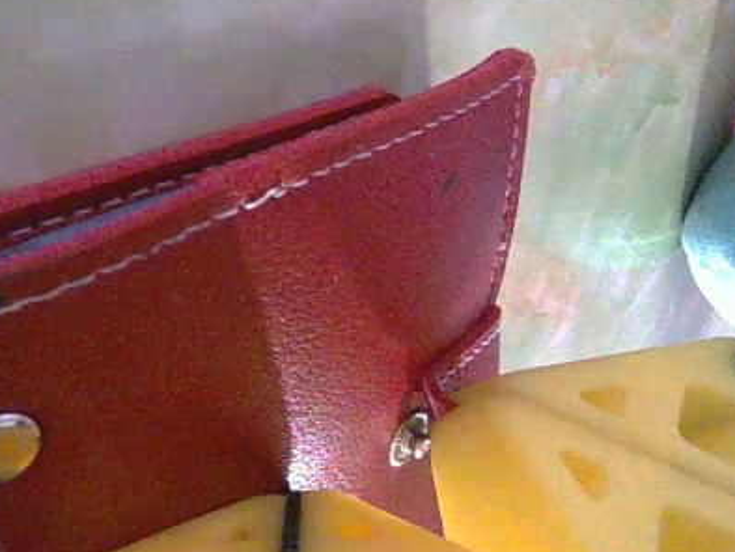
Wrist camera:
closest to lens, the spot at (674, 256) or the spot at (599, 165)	spot at (599, 165)
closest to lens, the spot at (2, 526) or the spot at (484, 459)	spot at (2, 526)
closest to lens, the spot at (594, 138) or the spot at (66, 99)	spot at (66, 99)
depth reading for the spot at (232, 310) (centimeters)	6.8
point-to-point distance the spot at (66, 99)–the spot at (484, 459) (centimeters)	6.4
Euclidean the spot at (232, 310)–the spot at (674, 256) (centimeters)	22.4
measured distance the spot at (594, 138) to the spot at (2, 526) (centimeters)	13.9
